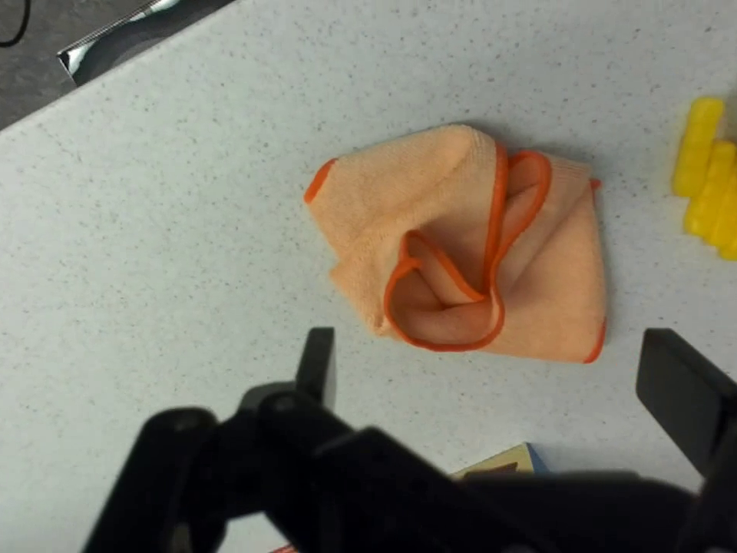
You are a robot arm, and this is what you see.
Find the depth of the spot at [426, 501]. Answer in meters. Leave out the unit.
0.082
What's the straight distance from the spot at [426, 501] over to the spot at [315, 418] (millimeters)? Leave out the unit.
35
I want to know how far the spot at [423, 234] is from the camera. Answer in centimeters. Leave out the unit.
30.2
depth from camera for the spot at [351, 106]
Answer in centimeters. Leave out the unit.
30.4
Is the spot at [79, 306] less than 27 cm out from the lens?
No
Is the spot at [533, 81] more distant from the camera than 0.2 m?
Yes
